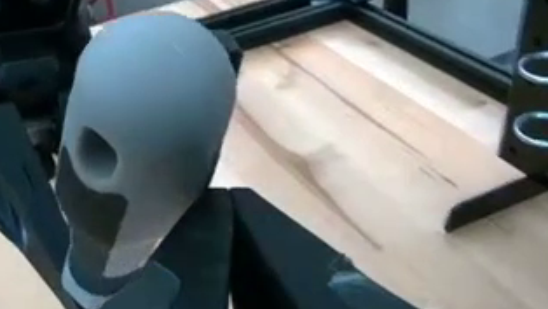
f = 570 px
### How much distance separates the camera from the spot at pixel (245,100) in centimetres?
approx. 52.3 cm

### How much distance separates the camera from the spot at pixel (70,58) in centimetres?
approx. 21.1 cm

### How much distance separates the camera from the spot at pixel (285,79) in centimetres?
approx. 54.7 cm

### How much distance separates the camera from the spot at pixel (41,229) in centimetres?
approx. 17.4 cm

